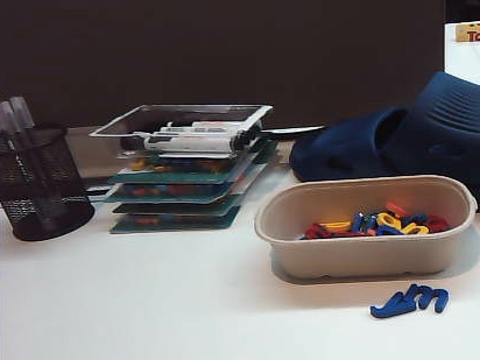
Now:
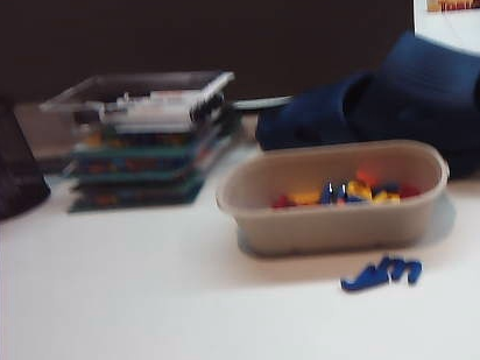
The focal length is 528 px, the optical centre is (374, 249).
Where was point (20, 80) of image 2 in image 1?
[70, 106]
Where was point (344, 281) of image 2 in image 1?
[373, 307]
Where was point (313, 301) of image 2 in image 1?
[344, 326]
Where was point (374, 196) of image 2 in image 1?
[403, 227]
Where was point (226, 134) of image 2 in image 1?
[263, 161]
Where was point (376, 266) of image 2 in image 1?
[404, 293]
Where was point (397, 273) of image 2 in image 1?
[425, 301]
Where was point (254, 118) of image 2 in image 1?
[289, 144]
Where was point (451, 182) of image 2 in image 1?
[479, 214]
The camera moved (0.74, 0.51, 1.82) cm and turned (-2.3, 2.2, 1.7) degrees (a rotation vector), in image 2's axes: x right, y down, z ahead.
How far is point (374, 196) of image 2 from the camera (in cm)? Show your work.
In image 1: (403, 227)
Lens distortion: small
Corrected for the turn = (403, 227) rotated by (2.3, -2.2, -1.7) degrees = (382, 205)
Parallax in y = 205 - 196 = 9 px, too small to triangulate
Estimated depth: about 47.2 cm
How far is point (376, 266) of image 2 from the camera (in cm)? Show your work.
In image 1: (404, 293)
Lens distortion: small
Corrected for the turn = (404, 293) rotated by (2.3, -2.2, -1.7) degrees = (385, 271)
Parallax in x = 385 - 376 = 9 px, too small to triangulate
Estimated depth: about 41.7 cm
